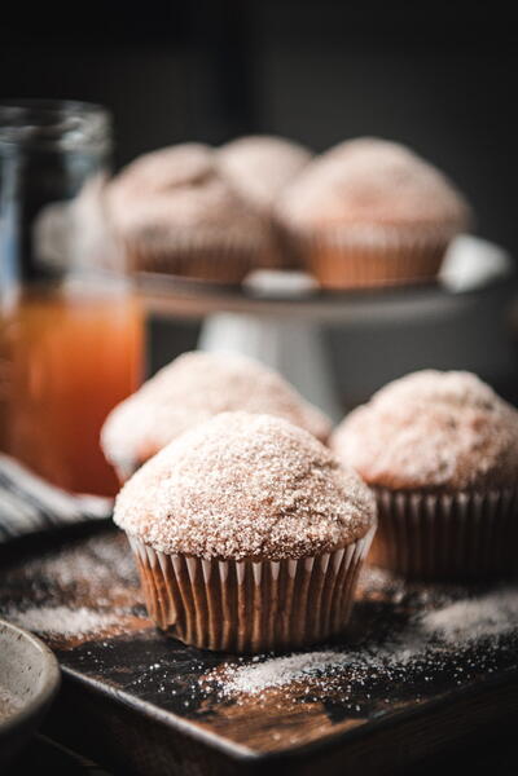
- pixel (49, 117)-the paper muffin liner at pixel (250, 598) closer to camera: paper muffin liner at pixel (250, 598)
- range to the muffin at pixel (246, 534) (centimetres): 51
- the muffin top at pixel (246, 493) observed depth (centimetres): 52
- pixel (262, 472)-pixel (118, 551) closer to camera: pixel (262, 472)
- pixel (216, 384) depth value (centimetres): 62
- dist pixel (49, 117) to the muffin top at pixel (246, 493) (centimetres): 26
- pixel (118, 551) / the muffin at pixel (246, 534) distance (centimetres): 11
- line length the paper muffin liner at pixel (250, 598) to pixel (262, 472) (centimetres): 4
